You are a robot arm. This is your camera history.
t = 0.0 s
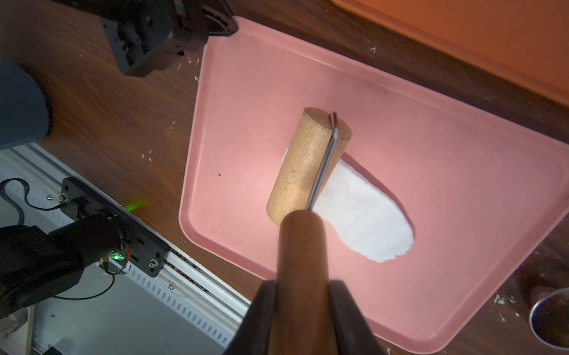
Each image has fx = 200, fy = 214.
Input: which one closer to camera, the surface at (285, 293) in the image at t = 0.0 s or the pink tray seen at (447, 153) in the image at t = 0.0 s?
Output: surface at (285, 293) in the image at t = 0.0 s
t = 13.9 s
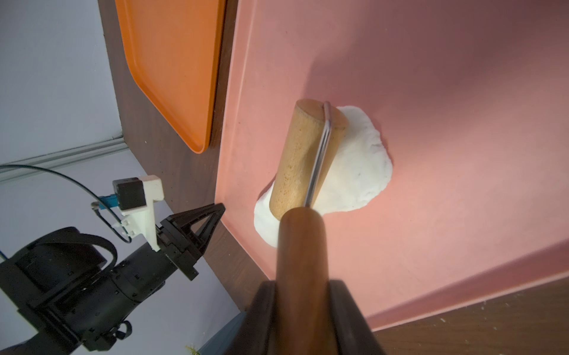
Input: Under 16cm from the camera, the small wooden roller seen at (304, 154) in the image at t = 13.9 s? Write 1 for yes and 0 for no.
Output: 1
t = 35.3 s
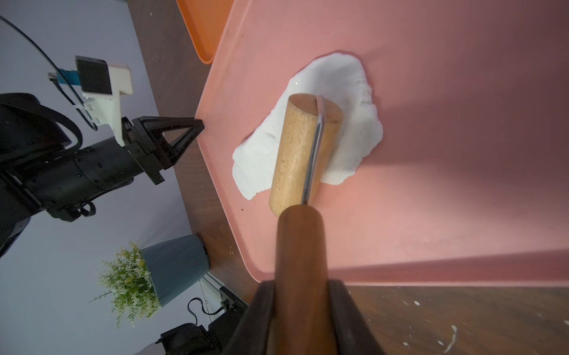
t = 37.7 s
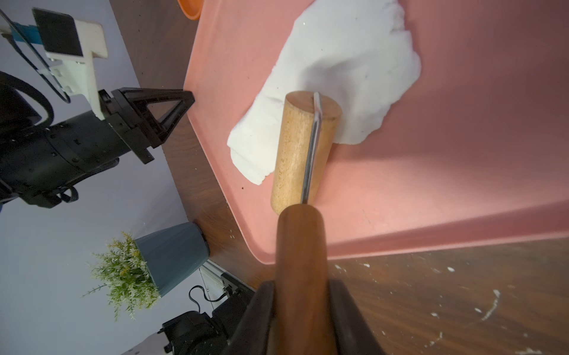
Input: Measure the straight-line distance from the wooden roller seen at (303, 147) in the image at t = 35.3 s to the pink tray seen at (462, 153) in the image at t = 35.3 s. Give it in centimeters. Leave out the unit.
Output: 8.7
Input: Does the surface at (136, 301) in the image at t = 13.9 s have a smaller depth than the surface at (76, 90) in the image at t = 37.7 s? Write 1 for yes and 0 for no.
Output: 0
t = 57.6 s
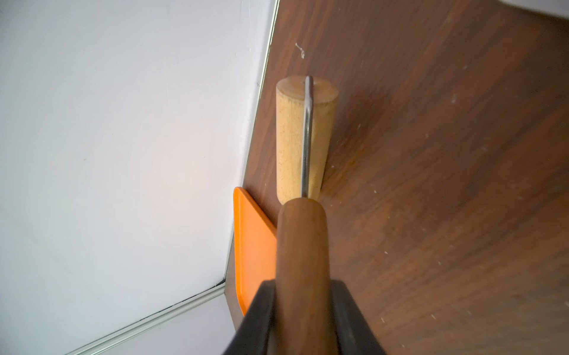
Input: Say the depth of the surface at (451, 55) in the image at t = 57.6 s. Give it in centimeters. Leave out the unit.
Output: 9.4
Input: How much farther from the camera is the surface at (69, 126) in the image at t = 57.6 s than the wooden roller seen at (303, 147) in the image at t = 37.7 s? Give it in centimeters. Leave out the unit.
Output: 10.8
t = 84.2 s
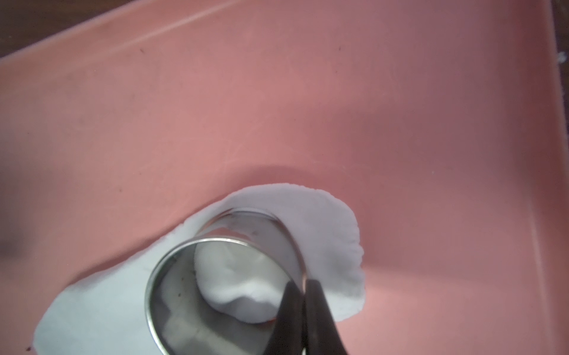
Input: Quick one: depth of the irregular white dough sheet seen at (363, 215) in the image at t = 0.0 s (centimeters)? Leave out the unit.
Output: 23.1
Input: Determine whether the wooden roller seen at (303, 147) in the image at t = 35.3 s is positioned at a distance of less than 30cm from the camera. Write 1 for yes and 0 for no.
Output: 1
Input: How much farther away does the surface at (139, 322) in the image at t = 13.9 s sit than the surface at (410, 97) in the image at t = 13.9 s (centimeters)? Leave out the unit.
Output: 41.5
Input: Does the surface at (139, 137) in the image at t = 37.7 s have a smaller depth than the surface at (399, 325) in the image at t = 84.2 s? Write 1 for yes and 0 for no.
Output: 0
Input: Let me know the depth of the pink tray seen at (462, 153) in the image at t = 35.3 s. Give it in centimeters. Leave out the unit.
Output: 11.0
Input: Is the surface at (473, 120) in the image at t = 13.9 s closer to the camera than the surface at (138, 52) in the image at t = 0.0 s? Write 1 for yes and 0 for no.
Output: 1
